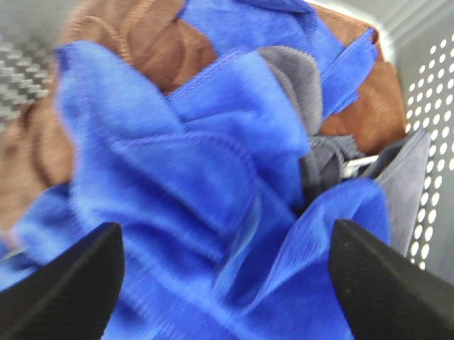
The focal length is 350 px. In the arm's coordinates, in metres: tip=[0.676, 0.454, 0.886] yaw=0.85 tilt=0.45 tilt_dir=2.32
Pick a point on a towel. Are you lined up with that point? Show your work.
Towel: pixel (212, 178)
Spot straight below the gripper: (217, 227)
Gap right in the picture: about -0.003 m
Gap up in the picture: about 0.025 m
Picture right, in the arm's axes = (cos(yaw), sin(yaw)) = (cos(0.85), sin(0.85)) = (0.660, 0.751)
Picture up, in the arm's axes = (-sin(yaw), cos(yaw)) = (-0.751, 0.660)
Move = gap right * picture right + gap up * picture up = -0.003 * (0.660, 0.751) + 0.025 * (-0.751, 0.660) = (-0.021, 0.014) m
Goal = tip + move = (0.676, 0.454) + (-0.021, 0.014) = (0.655, 0.468) m
Distance to move = sqrt((-0.021)^2 + 0.014^2) = 0.025 m
Lined up (within 0.02 m)? 0.025 >= 0.02, so no
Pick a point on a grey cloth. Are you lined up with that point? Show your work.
Grey cloth: pixel (301, 78)
Spot straight below the gripper: (217, 227)
Gap right in the picture: about 0.059 m
Gap up in the picture: about 0.096 m
Picture right, in the arm's axes = (cos(yaw), sin(yaw)) = (cos(0.85), sin(0.85)) = (0.660, 0.751)
Picture up, in the arm's axes = (-sin(yaw), cos(yaw)) = (-0.751, 0.660)
Move = gap right * picture right + gap up * picture up = 0.059 * (0.660, 0.751) + 0.096 * (-0.751, 0.660) = (-0.033, 0.108) m
Goal = tip + move = (0.676, 0.454) + (-0.033, 0.108) = (0.643, 0.562) m
Distance to move = sqrt((-0.033)^2 + 0.108^2) = 0.113 m
Lined up (within 0.02 m)? 0.113 >= 0.02, so no
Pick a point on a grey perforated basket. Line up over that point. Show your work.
Grey perforated basket: pixel (433, 107)
Spot straight below the gripper: (217, 227)
Gap right in the picture: about 0.139 m
Gap up in the picture: about 0.073 m
Picture right, in the arm's axes = (cos(yaw), sin(yaw)) = (cos(0.85), sin(0.85)) = (0.660, 0.751)
Picture up, in the arm's axes = (-sin(yaw), cos(yaw)) = (-0.751, 0.660)
Move = gap right * picture right + gap up * picture up = 0.139 * (0.660, 0.751) + 0.073 * (-0.751, 0.660) = (0.037, 0.153) m
Goal = tip + move = (0.676, 0.454) + (0.037, 0.153) = (0.713, 0.607) m
Distance to move = sqrt(0.037^2 + 0.153^2) = 0.157 m
Already lined up (within 0.02 m)? 0.157 >= 0.02, so no
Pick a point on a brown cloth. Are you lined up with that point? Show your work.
Brown cloth: pixel (142, 35)
Spot straight below the gripper: (217, 227)
Gap right in the picture: about -0.048 m
Gap up in the picture: about 0.119 m
Picture right, in the arm's axes = (cos(yaw), sin(yaw)) = (cos(0.85), sin(0.85)) = (0.660, 0.751)
Picture up, in the arm's axes = (-sin(yaw), cos(yaw)) = (-0.751, 0.660)
Move = gap right * picture right + gap up * picture up = -0.048 * (0.660, 0.751) + 0.119 * (-0.751, 0.660) = (-0.121, 0.042) m
Goal = tip + move = (0.676, 0.454) + (-0.121, 0.042) = (0.555, 0.496) m
Distance to move = sqrt((-0.121)^2 + 0.042^2) = 0.128 m
Lined up (within 0.02 m)? 0.128 >= 0.02, so no
